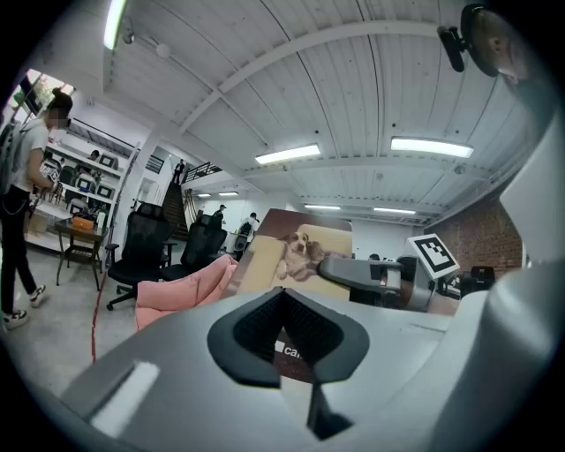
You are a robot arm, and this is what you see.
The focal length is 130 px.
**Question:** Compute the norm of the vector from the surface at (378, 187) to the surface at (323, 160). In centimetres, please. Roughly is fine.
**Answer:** approx. 186 cm

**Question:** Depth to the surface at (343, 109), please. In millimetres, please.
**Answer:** approx. 1463 mm

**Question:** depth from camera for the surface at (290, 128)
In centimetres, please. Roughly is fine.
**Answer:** approx. 208 cm

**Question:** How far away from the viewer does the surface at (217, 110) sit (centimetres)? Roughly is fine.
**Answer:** approx. 184 cm

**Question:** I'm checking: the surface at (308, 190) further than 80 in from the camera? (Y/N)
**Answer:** Y

